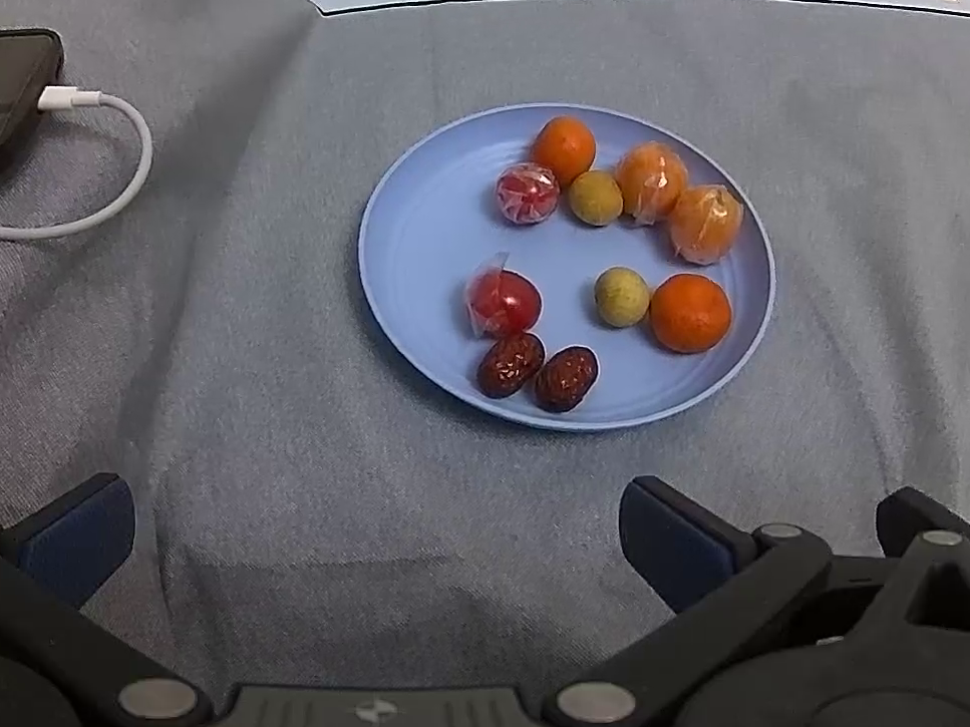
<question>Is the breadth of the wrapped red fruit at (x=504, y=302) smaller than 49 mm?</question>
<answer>Yes</answer>
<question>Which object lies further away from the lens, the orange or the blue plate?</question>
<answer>The blue plate</answer>
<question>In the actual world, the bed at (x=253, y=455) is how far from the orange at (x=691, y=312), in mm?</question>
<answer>Approximately 197 mm</answer>
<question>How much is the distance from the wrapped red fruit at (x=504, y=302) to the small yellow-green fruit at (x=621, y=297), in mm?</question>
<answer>Approximately 53 mm</answer>
